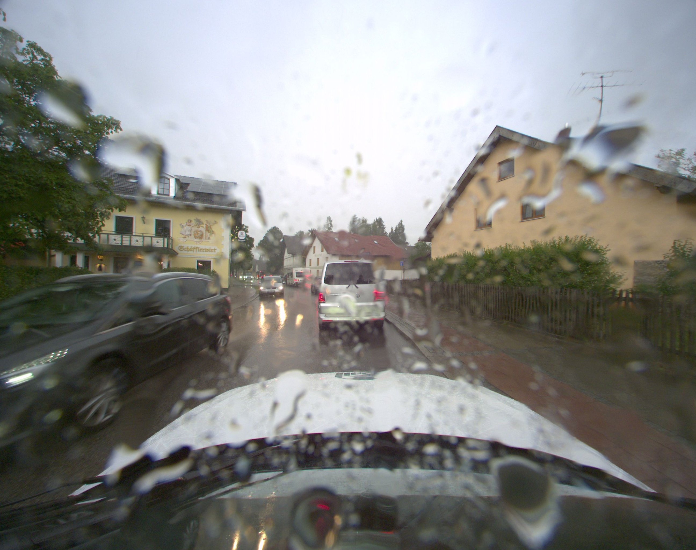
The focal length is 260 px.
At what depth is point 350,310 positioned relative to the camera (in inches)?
265

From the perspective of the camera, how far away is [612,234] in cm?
918

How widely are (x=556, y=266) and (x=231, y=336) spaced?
7483mm

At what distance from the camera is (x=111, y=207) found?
9385 mm

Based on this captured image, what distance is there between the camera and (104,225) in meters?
9.13

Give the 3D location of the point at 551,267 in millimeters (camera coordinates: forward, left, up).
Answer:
(6106, -4652, 137)

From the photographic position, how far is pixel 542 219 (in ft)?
37.0

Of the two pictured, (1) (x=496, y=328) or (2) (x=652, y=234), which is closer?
(1) (x=496, y=328)

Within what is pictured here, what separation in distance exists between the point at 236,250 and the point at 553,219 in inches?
1401

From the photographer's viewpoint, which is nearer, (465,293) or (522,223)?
(465,293)

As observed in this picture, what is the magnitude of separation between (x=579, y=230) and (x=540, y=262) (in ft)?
19.0

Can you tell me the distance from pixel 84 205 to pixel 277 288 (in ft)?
40.8

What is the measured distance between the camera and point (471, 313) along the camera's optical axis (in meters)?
8.85

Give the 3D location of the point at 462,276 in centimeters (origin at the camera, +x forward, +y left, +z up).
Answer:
(969, -408, -11)

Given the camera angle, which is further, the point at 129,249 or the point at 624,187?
the point at 129,249

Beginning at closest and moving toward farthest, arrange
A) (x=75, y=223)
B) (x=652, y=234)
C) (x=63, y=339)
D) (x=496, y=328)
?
(x=63, y=339) < (x=496, y=328) < (x=75, y=223) < (x=652, y=234)

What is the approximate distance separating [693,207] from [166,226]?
1213 inches

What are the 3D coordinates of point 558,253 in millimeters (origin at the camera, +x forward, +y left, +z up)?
(5782, -4564, 433)

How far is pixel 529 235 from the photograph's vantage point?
11799 mm

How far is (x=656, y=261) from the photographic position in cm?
718

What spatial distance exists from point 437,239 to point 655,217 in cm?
988

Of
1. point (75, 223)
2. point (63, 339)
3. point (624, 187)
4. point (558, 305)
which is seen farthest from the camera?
point (624, 187)

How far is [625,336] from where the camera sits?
4.36 meters
